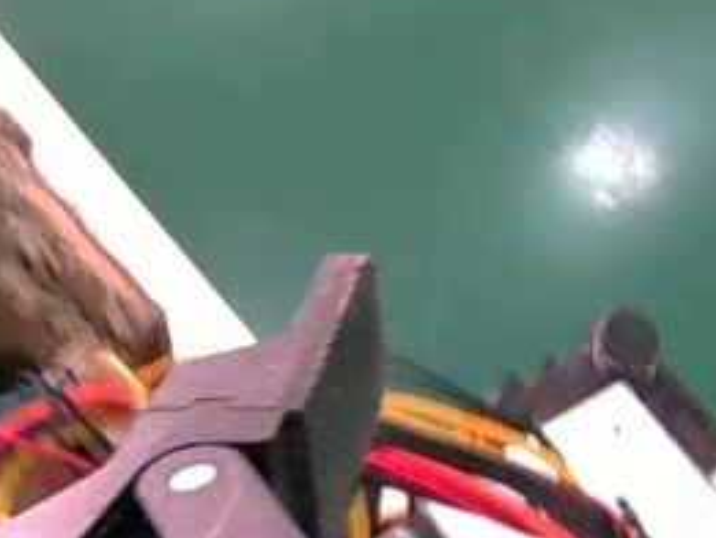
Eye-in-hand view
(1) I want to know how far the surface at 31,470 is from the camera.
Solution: 0.313 m, roughly.
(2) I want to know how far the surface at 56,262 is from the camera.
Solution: 0.343 m, roughly.
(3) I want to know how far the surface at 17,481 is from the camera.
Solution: 0.312 m, roughly.
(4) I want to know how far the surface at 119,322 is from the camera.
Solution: 0.333 m, roughly.
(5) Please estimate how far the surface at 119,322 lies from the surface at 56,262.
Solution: Close to 0.025 m.
